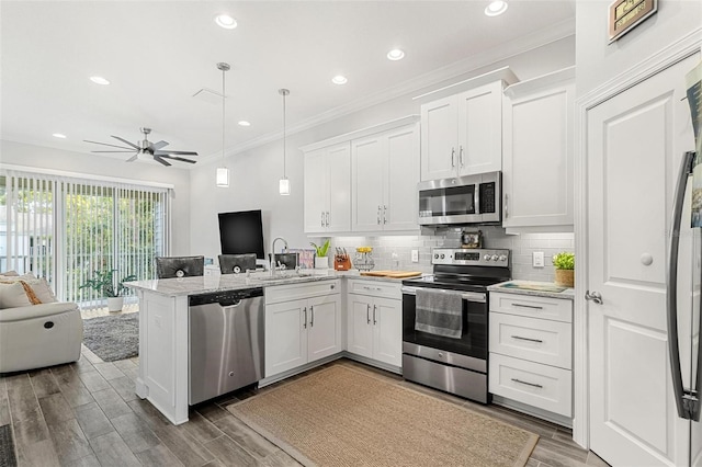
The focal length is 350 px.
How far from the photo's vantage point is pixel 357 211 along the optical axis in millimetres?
4043

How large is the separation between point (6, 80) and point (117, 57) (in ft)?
5.25

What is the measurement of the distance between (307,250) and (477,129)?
282 centimetres

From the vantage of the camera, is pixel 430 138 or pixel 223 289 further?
pixel 430 138

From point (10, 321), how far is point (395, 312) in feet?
12.2

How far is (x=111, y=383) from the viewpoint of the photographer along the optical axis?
10.4 ft

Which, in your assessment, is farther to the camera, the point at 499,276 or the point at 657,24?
the point at 499,276

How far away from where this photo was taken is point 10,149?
5723 mm

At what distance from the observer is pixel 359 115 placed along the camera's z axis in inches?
178

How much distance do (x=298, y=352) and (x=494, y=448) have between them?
1808 millimetres

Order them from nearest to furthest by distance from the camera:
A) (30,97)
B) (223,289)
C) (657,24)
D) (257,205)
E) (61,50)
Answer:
(657,24) → (223,289) → (61,50) → (30,97) → (257,205)

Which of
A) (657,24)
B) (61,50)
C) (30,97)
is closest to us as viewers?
(657,24)

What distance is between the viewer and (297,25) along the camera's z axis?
112 inches

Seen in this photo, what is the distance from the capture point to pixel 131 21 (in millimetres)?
2770

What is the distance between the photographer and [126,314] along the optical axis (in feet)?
20.1

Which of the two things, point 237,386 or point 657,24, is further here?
point 237,386

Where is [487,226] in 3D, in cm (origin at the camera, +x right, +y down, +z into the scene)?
(127, -7, 325)

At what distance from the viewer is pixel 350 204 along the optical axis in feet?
13.5

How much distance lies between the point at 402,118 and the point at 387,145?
32 cm

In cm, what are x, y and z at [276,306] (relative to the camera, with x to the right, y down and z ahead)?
(-66, 65, 313)

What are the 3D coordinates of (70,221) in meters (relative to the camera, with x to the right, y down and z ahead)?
(-5.08, -0.21, 6.35)

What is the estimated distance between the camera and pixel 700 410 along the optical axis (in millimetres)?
1421

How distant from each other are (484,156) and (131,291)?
7162 millimetres
